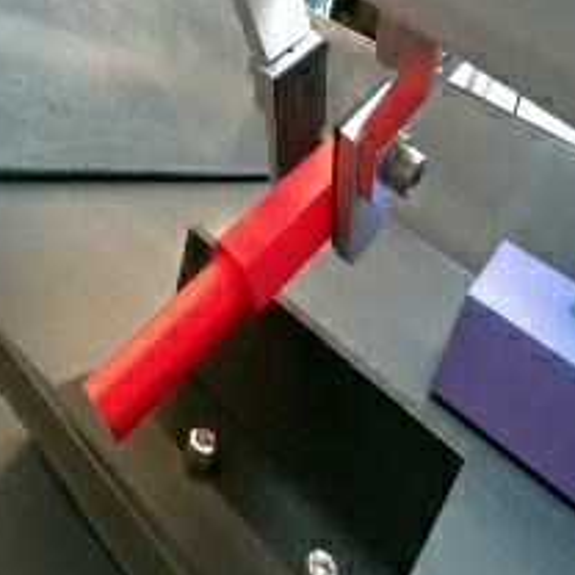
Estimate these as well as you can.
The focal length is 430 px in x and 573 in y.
- How far apart are point (496, 554) and point (338, 537) in real space, point to point? (Unit: m) Leave out the unit.
= 0.079
- What distance separates point (64, 244) from the camera? (Unit: m) Leave out the unit.
= 0.232
- Which one is closer to the lens, point (515, 512) or point (26, 534), in this image?
= point (26, 534)
- is point (37, 258) more distant from the lens than point (319, 449)
Return a boolean.
= True
- I'm trying to tell which is farther from the camera, point (496, 554) or point (338, 537).
= point (496, 554)
